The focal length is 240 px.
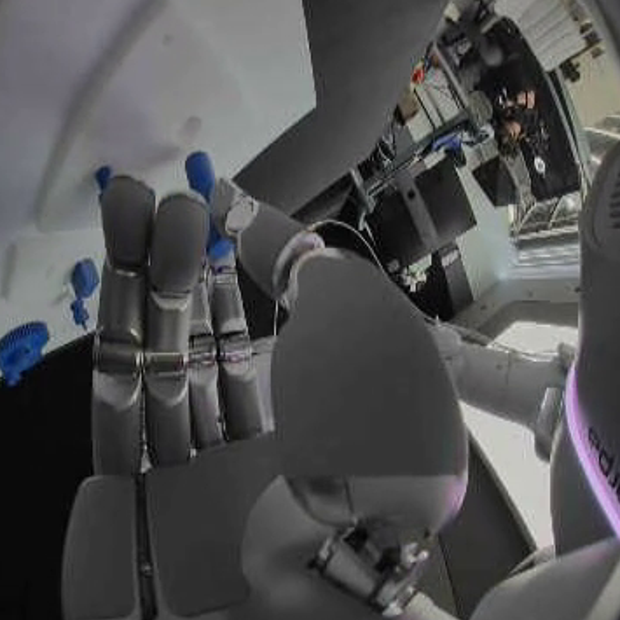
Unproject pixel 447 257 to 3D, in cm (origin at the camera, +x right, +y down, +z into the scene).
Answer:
(183.4, -52.6, 285.5)

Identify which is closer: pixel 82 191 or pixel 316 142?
pixel 82 191

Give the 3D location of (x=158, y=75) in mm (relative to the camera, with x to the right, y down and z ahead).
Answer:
(-58, -78, 63)

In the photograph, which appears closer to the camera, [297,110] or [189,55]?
[189,55]

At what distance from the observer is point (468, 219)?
0.979 meters

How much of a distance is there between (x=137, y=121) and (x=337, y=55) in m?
0.147

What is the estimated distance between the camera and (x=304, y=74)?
13.1 cm

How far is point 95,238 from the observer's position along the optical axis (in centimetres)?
11.5

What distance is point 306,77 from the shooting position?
13.6cm

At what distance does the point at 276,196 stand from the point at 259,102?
25.0cm

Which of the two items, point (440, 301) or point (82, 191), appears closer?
point (82, 191)

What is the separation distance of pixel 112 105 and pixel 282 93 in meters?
0.114

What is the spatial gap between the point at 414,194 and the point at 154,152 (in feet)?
3.898

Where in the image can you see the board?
(62, 75)

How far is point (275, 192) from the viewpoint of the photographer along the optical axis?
35.1 centimetres

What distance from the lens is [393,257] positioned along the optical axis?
1.338m

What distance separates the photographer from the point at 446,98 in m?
2.008

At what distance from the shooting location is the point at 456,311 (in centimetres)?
296.7
